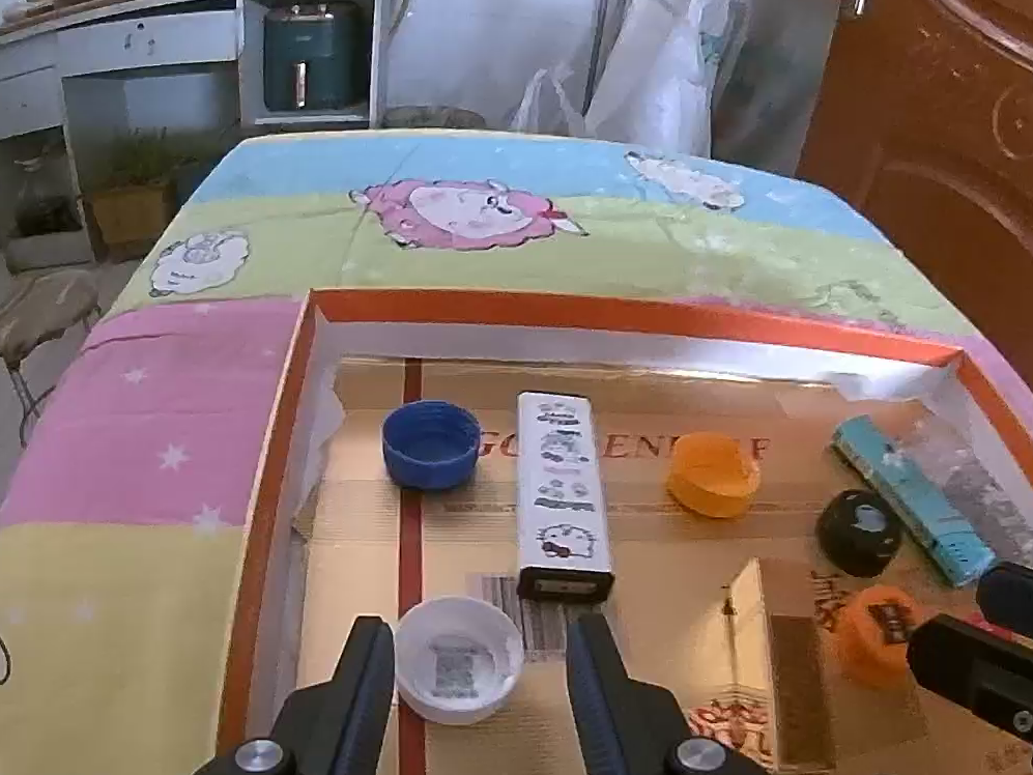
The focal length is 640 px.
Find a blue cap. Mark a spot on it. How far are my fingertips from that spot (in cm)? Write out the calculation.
Where the fingertips would meet: at (484, 636), depth: about 13.1 cm
Blue cap: at (430, 439), depth: about 19.6 cm
Forward = object depth - fingertip depth = 19.6 - 13.1 = 6.5 cm
Right of the fingertips: about -1.7 cm
Down from the fingertips: about -4.4 cm
Distance = sqrt(forward^2 + right^2 + down^2) = sqrt(6.5^2 + (-1.7)^2 + (-4.4)^2) = 8.0 cm
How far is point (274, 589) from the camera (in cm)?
15.2
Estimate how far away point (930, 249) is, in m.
0.625
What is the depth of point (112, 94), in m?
1.331
